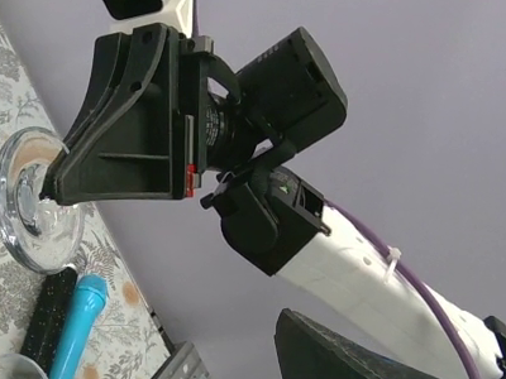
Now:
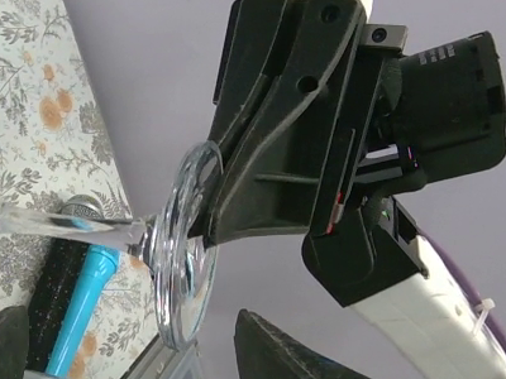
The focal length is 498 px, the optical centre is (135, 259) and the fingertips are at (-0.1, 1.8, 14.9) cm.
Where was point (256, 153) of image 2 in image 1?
[93, 137]
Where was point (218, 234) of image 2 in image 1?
[63, 192]
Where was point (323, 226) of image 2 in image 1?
[181, 190]
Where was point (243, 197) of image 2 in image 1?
[87, 169]
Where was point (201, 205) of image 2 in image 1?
[48, 174]
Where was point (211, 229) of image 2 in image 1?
[57, 189]
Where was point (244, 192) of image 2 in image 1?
[88, 165]
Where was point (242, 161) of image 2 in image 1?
[82, 143]
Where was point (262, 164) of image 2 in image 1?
[104, 145]
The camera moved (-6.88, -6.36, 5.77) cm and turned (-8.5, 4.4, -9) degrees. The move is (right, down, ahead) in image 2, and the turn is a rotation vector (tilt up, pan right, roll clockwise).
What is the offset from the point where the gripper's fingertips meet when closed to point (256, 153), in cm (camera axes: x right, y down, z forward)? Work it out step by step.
Match in image 1: (93, 137)
Lens distortion: small
Without the rotation = (93, 137) rotated by (8.5, -4.4, 9) degrees = (78, 45)
Shift in x = 78 - 256 = -178 px
Pixels from centre = 78 - 135 = -57 px
Depth = (focal length · move right - pixels from centre · move ahead) / shift = (498 · (-6.88) - (-57) · 5.77) / (-178) = (-3426.24 - (-328.89)) / (-178) = -3097.35 / (-178) = 17.4 cm
Right of the camera = (x - centre x) · depth / focal length = (256 - 135) · 17.4 / 498 = 4.2 cm
Down from the camera = (y - centre y) · depth / focal length = (153 - 259) · 17.4 / 498 = -3.7 cm
Offset = (right, down, depth) - fingertips = (4.2, -3.7, 17.4) - (-0.1, 1.8, 14.9) = (4.3, -5.5, 2.5) cm
Would closing now pinch that exact spot? no
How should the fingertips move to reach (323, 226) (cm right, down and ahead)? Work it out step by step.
Match in image 1: (181, 190)
Lens distortion: small
Without the rotation = (181, 190) rotated by (8.5, -4.4, 9) degrees = (160, 119)
Shift in x = 160 - 323 = -163 px
Pixels from centre = 160 - 135 = 25 px
Depth = (focal length · move right - pixels from centre · move ahead) / shift = (498 · (-6.88) - 25 · 5.77) / (-163) = (-3426.24 - 144.25) / (-163) = -3570.49 / (-163) = 21.9 cm
Right of the camera = (x - centre x) · depth / focal length = (323 - 135) · 21.9 / 498 = 8.3 cm
Down from the camera = (y - centre y) · depth / focal length = (226 - 259) · 21.9 / 498 = -1.5 cm
Offset = (right, down, depth) - fingertips = (8.3, -1.5, 21.9) - (-0.1, 1.8, 14.9) = (8.4, -3.3, 7.0) cm
Would closing now pinch that exact spot? no
